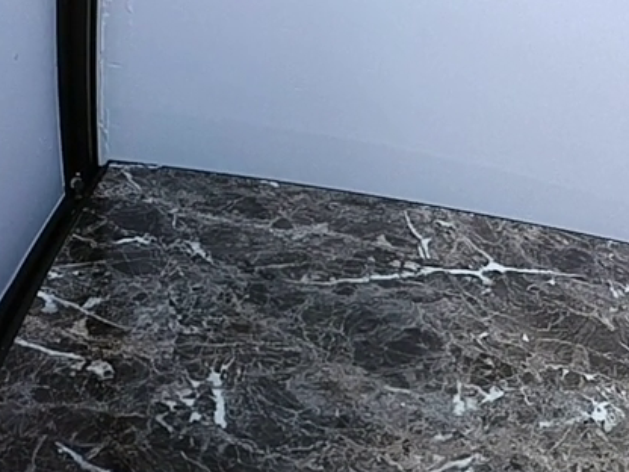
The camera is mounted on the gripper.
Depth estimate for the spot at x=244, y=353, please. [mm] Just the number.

310

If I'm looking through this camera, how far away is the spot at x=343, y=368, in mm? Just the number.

316

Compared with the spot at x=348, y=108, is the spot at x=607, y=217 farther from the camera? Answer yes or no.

yes

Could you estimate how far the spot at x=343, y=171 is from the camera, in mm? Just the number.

512

